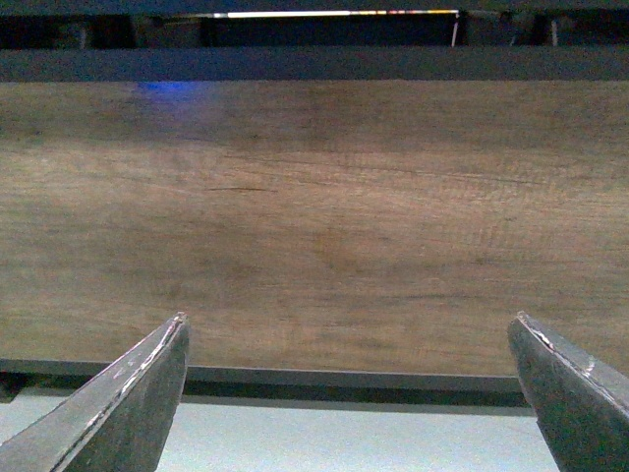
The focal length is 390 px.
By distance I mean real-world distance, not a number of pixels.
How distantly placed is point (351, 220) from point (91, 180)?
0.30m

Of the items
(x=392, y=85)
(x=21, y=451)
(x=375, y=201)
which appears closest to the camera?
(x=21, y=451)

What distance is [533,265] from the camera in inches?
18.18

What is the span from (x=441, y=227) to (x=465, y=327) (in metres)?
0.16

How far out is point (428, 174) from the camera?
16.30 inches

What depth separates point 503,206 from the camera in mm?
428

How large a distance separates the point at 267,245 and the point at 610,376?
0.41 meters

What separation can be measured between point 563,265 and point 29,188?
630mm

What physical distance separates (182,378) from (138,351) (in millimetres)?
19

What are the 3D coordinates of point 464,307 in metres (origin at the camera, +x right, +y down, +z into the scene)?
(0.192, 0.085, 0.499)

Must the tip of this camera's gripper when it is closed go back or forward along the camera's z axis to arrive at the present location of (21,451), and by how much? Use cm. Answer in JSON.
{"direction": "back", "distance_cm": 4.1}

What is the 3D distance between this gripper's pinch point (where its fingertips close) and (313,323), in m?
0.44

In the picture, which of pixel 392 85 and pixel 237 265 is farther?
pixel 237 265

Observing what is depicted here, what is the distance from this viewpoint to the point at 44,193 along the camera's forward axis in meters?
0.45

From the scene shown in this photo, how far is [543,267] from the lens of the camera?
461 millimetres

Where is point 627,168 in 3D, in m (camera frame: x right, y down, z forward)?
(0.322, -0.074, 0.398)

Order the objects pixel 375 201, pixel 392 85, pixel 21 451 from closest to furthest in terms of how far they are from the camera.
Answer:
pixel 21 451 → pixel 392 85 → pixel 375 201

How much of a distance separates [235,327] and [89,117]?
310 millimetres

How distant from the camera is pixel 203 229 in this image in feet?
1.51

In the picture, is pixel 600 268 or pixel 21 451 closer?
pixel 21 451

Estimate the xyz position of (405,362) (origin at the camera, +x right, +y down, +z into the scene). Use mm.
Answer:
(129, 172, 553)

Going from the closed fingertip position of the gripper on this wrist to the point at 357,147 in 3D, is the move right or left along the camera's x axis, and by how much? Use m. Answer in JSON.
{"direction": "right", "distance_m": 0.036}

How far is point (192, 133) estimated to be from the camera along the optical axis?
0.41 meters

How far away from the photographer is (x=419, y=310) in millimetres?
507

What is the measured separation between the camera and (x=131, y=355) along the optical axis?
0.08 metres

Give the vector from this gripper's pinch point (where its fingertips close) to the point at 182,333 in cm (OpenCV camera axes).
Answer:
(-4.0, 0.0, -0.5)

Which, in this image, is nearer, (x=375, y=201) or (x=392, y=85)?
(x=392, y=85)
